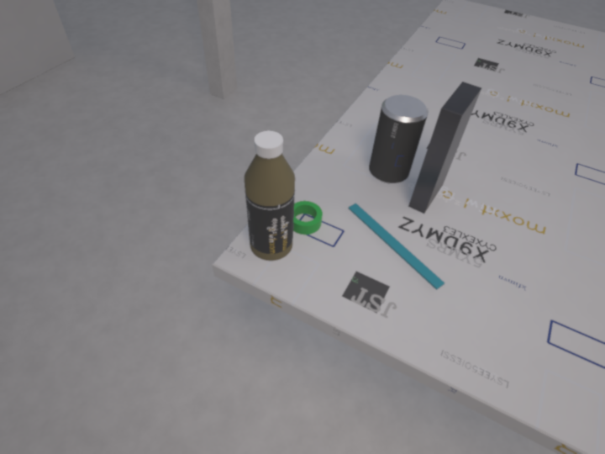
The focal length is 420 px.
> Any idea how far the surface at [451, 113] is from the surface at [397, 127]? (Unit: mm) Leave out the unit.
95
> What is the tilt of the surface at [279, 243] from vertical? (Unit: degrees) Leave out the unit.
0
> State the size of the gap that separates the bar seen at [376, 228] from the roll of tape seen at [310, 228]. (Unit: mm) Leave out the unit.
46
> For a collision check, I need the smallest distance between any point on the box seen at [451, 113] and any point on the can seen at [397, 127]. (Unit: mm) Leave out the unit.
26
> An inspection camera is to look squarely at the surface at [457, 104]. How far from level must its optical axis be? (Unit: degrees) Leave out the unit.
90
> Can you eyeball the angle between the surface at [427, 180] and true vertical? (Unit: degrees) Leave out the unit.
0
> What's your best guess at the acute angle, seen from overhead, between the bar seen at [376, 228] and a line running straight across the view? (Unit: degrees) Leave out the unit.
54
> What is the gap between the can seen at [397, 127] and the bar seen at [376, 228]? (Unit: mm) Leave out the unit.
65
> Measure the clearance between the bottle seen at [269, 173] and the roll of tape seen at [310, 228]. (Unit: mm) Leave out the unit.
8
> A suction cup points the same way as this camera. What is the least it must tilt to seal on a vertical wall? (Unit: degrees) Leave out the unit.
49
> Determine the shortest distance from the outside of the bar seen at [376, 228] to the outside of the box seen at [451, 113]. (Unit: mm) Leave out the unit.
63
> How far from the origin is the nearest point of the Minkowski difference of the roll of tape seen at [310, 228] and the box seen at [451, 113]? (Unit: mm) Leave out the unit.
136
